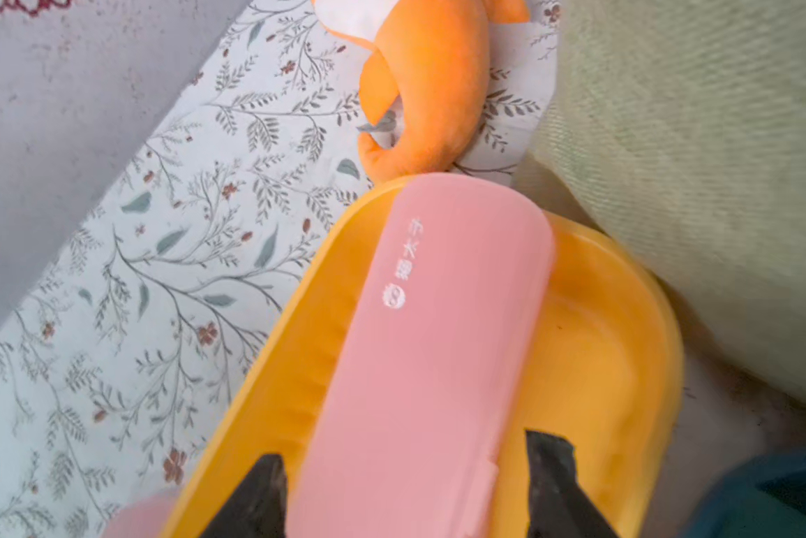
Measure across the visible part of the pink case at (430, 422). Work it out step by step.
Real size ≈ 7.8 cm
Edge pixels: (325, 400), (501, 437)
Size in the image = √((501 - 325)² + (437 - 400)²) = 180 px
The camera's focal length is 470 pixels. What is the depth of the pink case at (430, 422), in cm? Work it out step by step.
Depth = focal length × real size / size in the image = 470 × 7.8 / 180 = 20.4 cm
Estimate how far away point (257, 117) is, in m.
0.399
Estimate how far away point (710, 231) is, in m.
0.141
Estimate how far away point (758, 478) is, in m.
0.146
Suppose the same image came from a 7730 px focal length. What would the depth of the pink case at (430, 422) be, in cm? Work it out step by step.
Depth = focal length × real size / size in the image = 7730 × 7.8 / 180 = 335.0 cm
